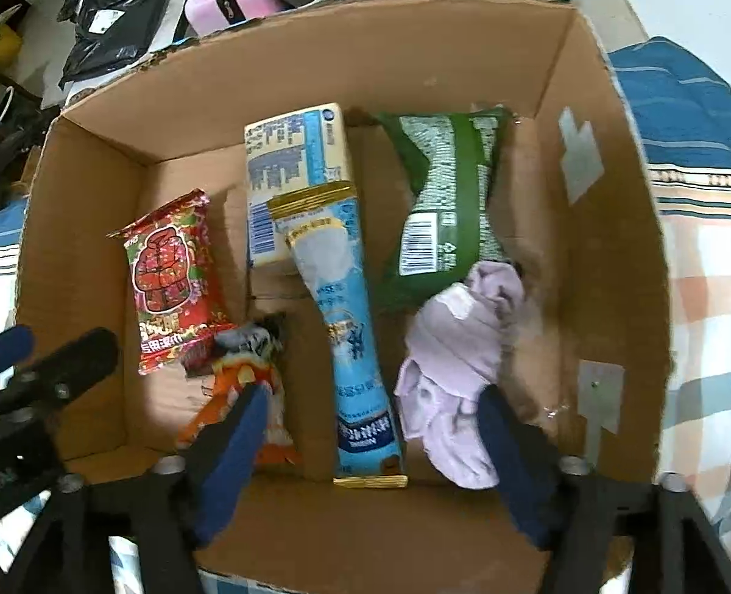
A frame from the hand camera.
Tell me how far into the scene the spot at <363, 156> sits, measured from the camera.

227mm.

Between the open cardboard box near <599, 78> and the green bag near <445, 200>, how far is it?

94mm.

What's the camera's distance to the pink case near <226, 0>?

623mm.

